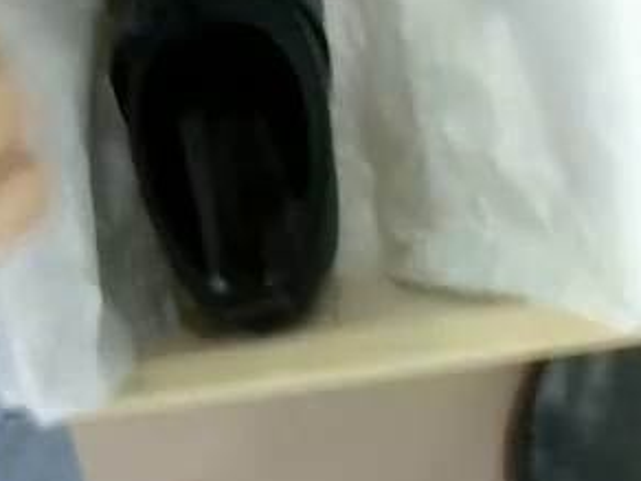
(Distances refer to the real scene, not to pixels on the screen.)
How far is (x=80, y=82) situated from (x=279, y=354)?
4.78 inches

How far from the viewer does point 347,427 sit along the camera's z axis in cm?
38.3

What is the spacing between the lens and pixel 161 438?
38.6 centimetres

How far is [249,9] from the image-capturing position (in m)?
0.252

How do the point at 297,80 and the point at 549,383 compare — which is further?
the point at 549,383

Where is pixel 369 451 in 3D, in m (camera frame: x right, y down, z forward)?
(0.025, 0.104, 0.385)

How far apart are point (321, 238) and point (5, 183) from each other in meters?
0.131

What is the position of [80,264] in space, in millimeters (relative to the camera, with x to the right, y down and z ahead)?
(-79, 6, 253)

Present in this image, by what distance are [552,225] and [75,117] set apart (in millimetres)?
170

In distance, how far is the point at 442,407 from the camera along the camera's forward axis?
38.0 centimetres

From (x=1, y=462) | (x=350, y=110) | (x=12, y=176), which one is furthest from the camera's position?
(x=1, y=462)

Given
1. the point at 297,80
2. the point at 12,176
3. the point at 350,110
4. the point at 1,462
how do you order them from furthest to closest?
the point at 1,462, the point at 350,110, the point at 297,80, the point at 12,176

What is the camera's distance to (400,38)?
0.980 feet

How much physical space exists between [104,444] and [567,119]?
10.87 inches

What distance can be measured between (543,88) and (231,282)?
0.132 m

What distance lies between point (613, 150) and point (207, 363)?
158 millimetres

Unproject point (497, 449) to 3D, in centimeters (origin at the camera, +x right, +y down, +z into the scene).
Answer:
(9.0, 10.3, 38.4)

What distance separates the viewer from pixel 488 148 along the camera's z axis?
0.958ft

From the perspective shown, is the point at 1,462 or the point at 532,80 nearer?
the point at 532,80

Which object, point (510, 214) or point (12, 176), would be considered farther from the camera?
point (510, 214)

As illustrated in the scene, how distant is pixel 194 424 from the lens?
1.259 feet

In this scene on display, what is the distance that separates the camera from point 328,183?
27.8 cm

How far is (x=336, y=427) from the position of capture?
38.3 centimetres
